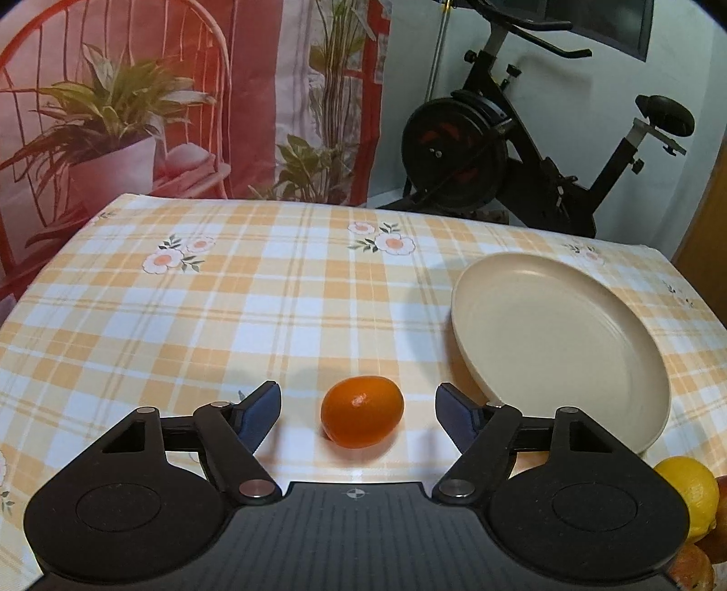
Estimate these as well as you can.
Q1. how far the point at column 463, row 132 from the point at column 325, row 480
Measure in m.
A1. 1.255 metres.

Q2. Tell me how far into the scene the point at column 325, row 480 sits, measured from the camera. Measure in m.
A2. 0.149 metres.

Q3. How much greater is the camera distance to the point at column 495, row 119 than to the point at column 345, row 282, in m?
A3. 0.718 metres.

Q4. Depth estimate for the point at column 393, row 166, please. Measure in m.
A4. 1.455 metres.

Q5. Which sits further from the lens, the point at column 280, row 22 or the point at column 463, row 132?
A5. The point at column 463, row 132.

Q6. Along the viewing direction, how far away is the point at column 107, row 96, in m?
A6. 0.283 metres.

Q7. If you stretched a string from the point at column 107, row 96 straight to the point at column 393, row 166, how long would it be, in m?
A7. 1.325 metres.

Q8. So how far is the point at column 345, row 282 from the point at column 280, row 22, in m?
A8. 0.532 metres.

